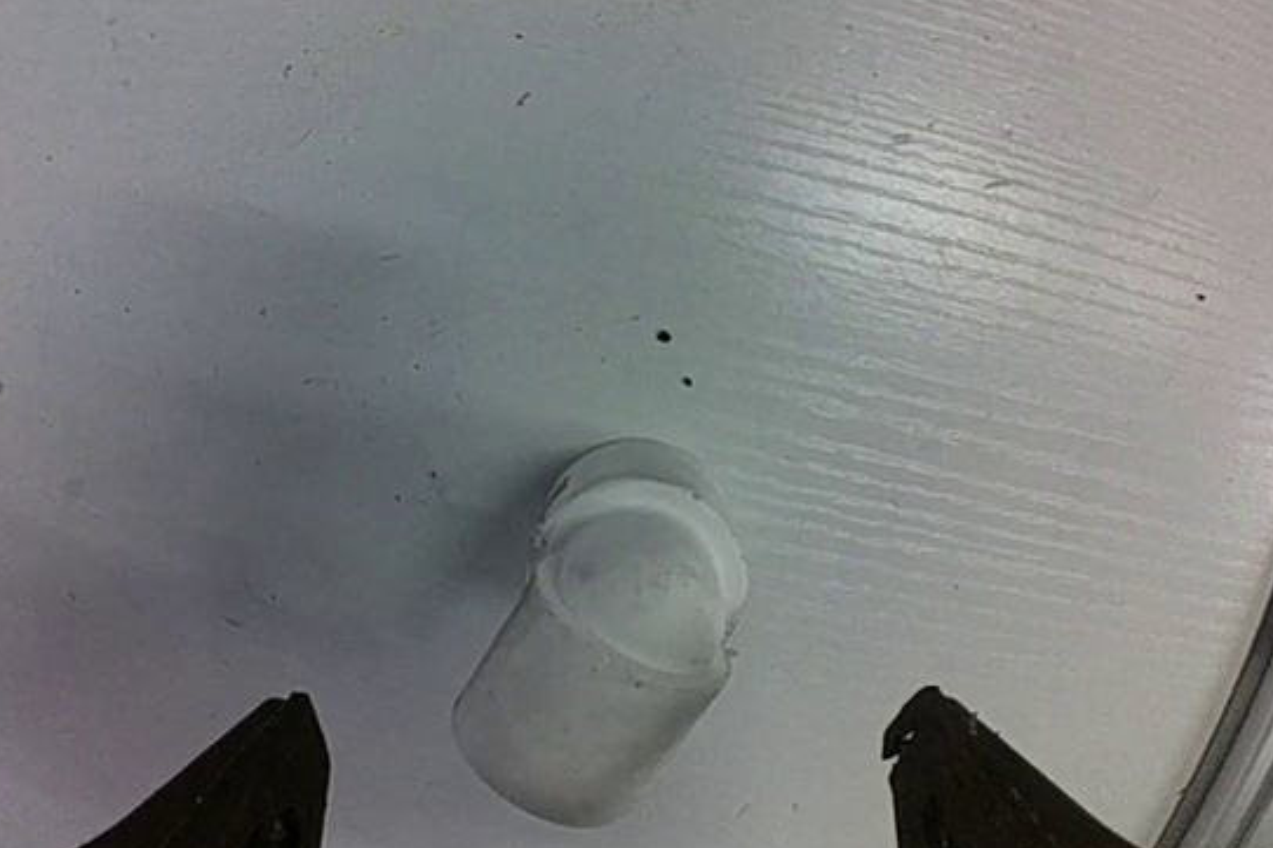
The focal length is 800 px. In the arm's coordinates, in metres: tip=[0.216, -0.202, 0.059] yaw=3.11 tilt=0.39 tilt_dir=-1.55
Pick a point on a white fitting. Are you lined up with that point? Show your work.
White fitting: pixel (604, 663)
Going straight down, the gripper lands at: (623, 719)
Offset right in the picture ~ -0.003 m
Offset up in the picture ~ 0.008 m
Picture right, in the arm's axes = (cos(yaw), sin(yaw)) = (cos(3.11), sin(3.11)) = (-1.000, 0.032)
Picture up, in the arm's axes = (-sin(yaw), cos(yaw)) = (-0.032, -1.000)
Move = offset right * picture right + offset up * picture up = -0.003 * (-1.000, 0.032) + 0.008 * (-0.032, -1.000) = (0.003, -0.008) m
Target = tip + move = (0.216, -0.202) + (0.003, -0.008) = (0.219, -0.210) m
Length of the move = sqrt(0.003**2 + (-0.008)**2) = 0.009 m
Lined up (within 0.02 m)? 0.009 < 0.02, so yes
